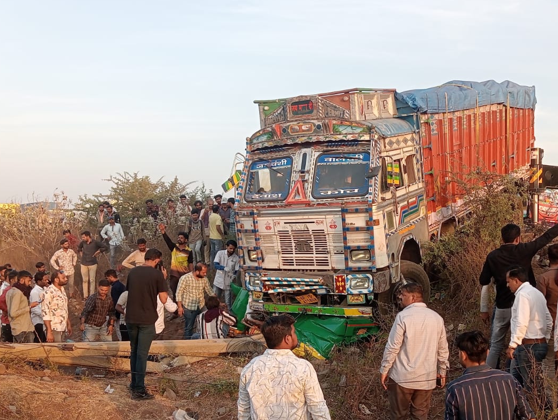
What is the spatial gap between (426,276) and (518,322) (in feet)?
14.3

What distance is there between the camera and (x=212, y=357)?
9.20m

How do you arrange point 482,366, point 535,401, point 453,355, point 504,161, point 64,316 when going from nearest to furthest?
point 482,366
point 535,401
point 453,355
point 64,316
point 504,161

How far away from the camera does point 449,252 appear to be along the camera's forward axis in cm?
1045

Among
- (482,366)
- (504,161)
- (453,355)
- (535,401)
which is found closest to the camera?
(482,366)

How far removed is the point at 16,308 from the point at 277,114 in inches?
187

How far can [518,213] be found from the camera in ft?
35.3

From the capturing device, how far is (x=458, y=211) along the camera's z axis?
11.9 meters

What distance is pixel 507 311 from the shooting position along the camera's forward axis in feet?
21.1

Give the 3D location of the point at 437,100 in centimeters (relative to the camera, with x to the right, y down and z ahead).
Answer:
(266, -184, 1086)

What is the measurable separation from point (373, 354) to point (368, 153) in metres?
2.87

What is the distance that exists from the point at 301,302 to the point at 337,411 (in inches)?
99.5

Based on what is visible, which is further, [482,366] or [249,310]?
[249,310]

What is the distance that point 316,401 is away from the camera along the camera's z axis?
397 cm

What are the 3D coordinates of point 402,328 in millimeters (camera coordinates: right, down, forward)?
(1048, 1006, 5404)

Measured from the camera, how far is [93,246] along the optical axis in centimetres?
1401

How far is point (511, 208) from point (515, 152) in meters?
4.15

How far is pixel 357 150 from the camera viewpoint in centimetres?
914

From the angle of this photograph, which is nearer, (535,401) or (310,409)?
(310,409)

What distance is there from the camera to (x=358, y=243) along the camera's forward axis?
8.76 m

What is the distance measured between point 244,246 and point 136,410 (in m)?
3.22

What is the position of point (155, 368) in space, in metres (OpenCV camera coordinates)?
(-1.63, 2.11, 8.64)

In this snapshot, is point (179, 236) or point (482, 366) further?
point (179, 236)
